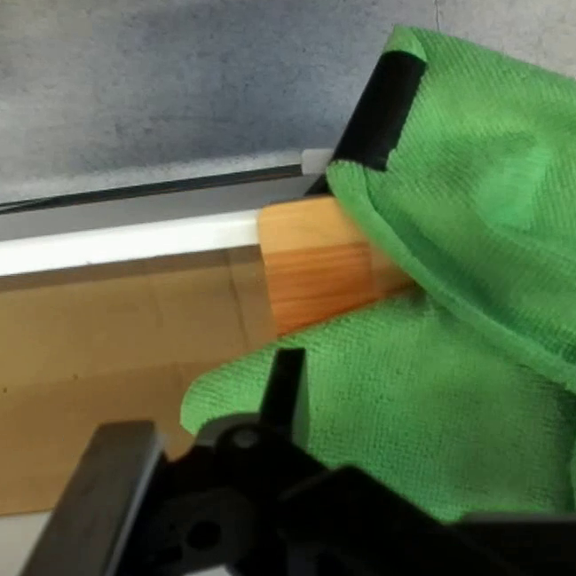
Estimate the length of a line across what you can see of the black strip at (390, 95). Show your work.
Real size ≈ 4.5 cm
Edge pixels: (358, 163), (411, 54)
Size in the image = √((411 − 358)² + (163 − 54)²) = 121 px
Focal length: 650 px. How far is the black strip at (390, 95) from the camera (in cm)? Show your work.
Depth = focal length × real size / size in the image = 650 × 4.5 / 121 = 24.2 cm
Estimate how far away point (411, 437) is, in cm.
24.1
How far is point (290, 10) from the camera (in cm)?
77.5
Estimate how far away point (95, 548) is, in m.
0.087
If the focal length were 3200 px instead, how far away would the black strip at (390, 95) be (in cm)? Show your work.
Depth = focal length × real size / size in the image = 3200 × 4.5 / 121 = 119.0 cm
